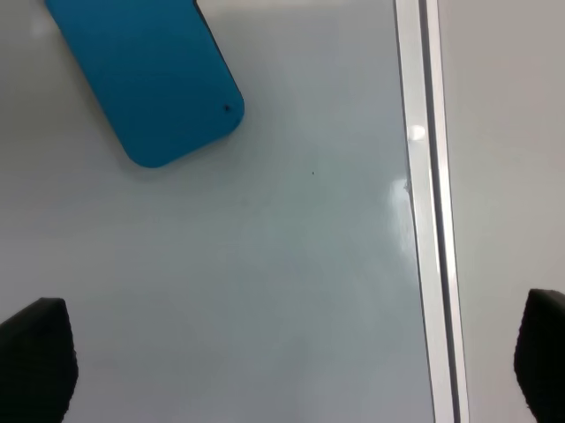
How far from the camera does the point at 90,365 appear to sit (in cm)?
26.3

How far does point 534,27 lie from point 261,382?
0.210 meters

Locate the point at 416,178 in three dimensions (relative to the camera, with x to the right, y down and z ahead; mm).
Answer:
(62, -16, 256)

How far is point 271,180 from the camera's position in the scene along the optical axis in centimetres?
25.0

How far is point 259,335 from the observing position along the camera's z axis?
10.52 inches

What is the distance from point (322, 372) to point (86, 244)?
13.1 centimetres

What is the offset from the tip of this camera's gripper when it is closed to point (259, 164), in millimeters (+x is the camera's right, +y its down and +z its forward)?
(-14, -52, 128)

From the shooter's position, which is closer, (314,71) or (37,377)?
(37,377)

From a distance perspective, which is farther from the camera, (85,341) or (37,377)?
(85,341)

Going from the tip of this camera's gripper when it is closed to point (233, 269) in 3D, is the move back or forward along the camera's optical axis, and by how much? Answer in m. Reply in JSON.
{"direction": "forward", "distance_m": 0.138}

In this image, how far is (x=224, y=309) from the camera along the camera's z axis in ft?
0.862

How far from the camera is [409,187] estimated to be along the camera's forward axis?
0.257 meters

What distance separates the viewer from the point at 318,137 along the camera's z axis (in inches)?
9.74

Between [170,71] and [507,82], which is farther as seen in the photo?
[507,82]

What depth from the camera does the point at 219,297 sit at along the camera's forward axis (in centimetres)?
26.1

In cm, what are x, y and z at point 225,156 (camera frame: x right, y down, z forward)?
(-2.7, -2.6, 24.6)

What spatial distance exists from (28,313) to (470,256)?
212 mm

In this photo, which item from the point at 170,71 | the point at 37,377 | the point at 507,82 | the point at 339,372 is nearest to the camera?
the point at 37,377

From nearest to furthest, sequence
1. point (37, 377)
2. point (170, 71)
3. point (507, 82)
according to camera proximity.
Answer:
point (37, 377) → point (170, 71) → point (507, 82)

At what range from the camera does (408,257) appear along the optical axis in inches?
10.43

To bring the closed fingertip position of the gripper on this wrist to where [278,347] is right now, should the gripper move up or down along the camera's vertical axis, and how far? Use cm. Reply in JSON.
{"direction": "down", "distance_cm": 3.8}

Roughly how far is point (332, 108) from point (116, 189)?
4.12 inches

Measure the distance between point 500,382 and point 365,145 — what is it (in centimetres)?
14.4

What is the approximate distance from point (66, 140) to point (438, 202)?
0.568 feet

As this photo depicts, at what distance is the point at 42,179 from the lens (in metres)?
0.241

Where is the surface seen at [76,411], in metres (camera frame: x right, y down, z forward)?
(-0.102, 0.098, 0.268)

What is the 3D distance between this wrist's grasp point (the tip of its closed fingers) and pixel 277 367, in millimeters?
160
